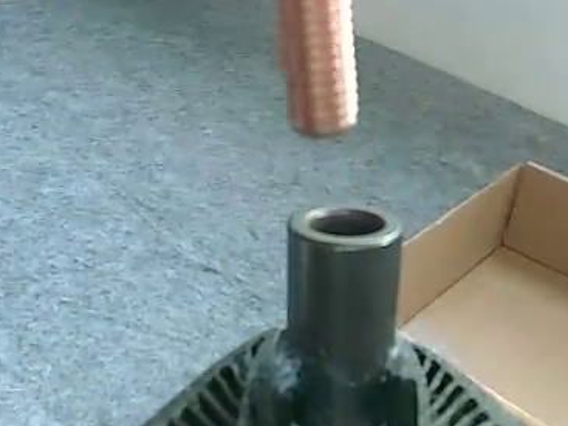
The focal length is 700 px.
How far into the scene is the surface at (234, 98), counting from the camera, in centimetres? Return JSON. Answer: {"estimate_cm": 50.6}
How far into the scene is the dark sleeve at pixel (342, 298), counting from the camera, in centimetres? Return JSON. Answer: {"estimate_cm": 10.4}
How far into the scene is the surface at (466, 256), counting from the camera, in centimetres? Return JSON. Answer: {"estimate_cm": 33.0}
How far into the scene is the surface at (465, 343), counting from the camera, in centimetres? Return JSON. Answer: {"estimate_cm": 30.0}
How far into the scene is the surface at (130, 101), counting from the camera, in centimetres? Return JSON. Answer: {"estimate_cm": 49.3}
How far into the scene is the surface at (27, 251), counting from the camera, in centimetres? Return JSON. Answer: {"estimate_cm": 35.1}
